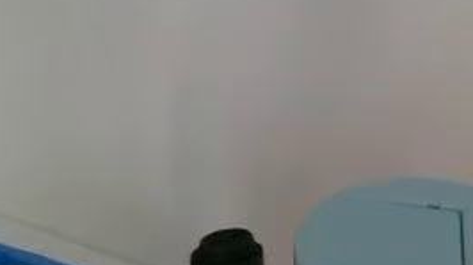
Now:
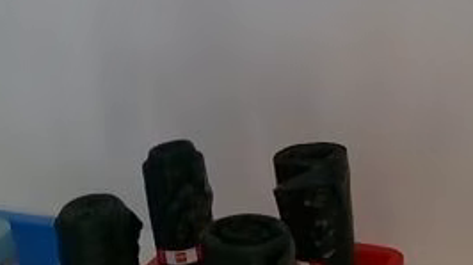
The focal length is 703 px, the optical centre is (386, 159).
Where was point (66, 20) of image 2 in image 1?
[145, 53]
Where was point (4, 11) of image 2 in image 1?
[83, 35]
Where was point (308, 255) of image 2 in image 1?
out of view
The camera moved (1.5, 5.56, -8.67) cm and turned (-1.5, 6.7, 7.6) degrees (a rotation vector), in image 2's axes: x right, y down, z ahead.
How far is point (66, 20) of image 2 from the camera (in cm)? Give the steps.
Same point in image 1: (145, 53)
Lens distortion: small
Corrected for the turn = (145, 53) rotated by (1.5, -6.7, -7.6) degrees = (34, 69)
Shift in y = 69 - 20 = 49 px
Pixels from centre = 69 - 159 = -90 px
Depth = (focal length * move down - pixels from centre * move ahead) / shift = (703 * 5.56 - (-90) * (-8.67)) / 49 = (3908.68 - 780.3) / 49 = 3128.38 / 49 = 63.8 cm
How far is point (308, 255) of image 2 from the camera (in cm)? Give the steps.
Same point in image 1: out of view, so can't triangulate
Estimated depth ~ 44.9 cm
